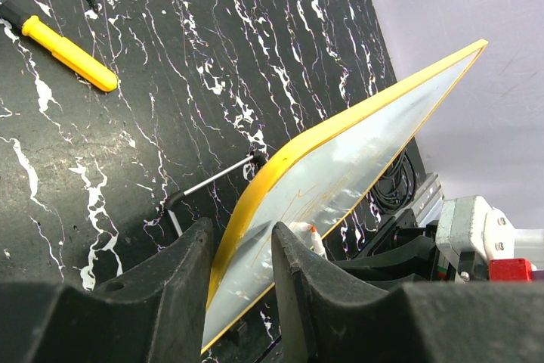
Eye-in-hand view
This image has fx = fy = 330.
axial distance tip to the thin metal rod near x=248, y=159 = 8.4 in.
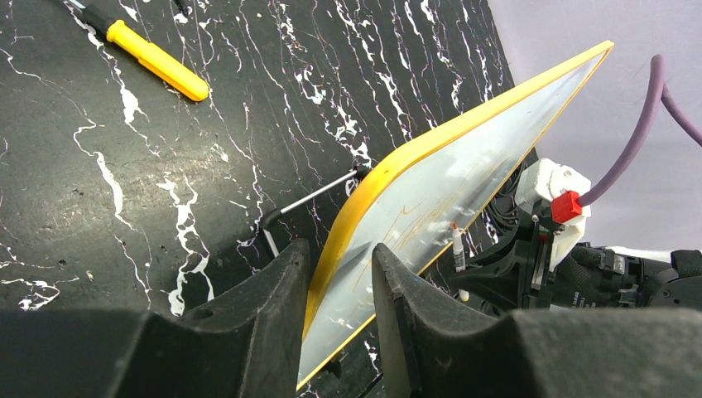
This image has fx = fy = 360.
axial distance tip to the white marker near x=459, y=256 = 5.2 in.
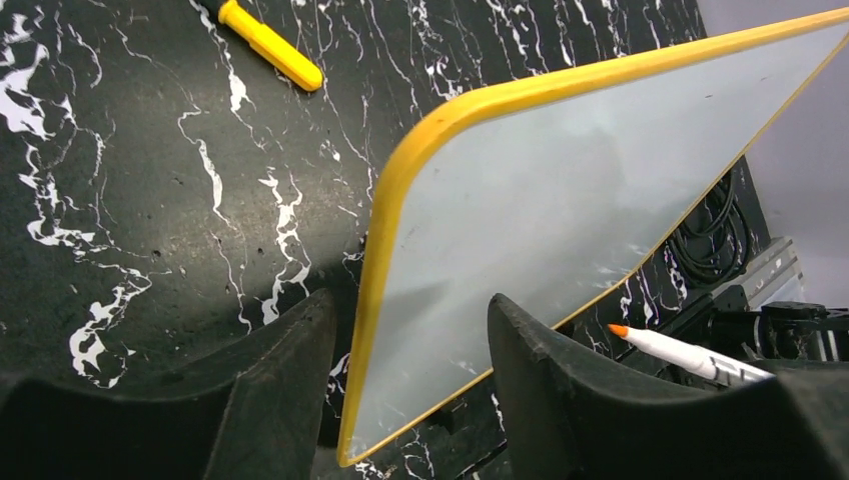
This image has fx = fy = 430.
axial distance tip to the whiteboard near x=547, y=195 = 1.2 in.
